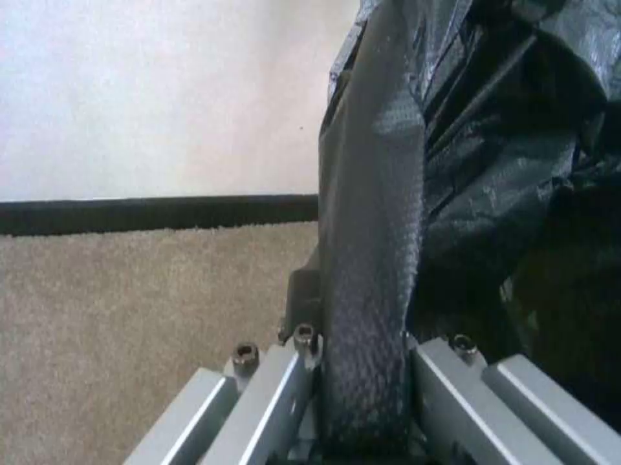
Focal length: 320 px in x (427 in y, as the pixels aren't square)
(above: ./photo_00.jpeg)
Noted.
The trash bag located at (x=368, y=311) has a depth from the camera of 9.2 cm.
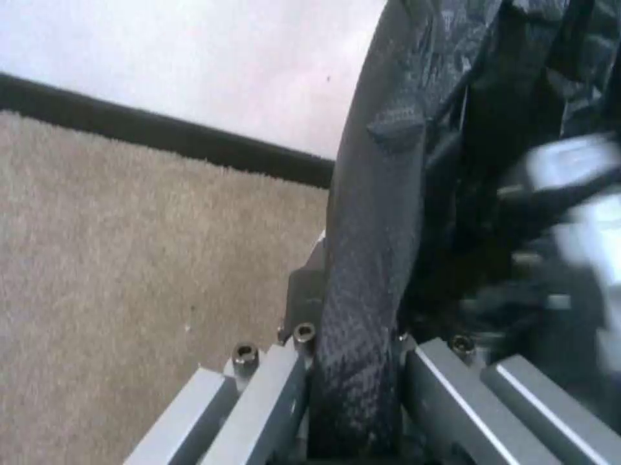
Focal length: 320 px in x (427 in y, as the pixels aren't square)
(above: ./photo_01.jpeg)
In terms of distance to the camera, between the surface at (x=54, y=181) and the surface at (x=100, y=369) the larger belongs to the surface at (x=54, y=181).
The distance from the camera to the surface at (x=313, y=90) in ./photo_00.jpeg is 46.4 cm.
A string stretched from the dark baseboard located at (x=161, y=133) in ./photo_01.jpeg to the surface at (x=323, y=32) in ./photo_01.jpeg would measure 27.7 cm.
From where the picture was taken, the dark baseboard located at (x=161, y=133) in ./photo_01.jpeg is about 50.0 cm away.
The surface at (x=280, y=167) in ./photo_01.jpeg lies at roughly 55.5 cm from the camera.
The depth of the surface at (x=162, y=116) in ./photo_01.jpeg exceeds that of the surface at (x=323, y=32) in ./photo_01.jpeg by 7.5 cm.
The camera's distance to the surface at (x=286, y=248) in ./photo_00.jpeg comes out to 59.4 cm.
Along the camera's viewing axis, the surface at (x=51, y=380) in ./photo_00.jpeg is 40.8 cm out.
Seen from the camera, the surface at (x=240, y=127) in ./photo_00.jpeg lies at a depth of 47.4 cm.
